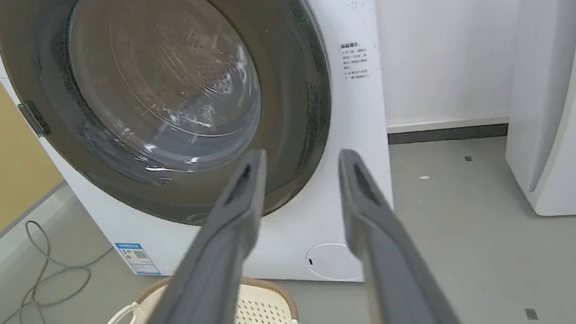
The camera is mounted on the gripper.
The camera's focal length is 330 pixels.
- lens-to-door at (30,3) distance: 409 mm
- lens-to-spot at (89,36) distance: 472 mm
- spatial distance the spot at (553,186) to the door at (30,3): 917 mm
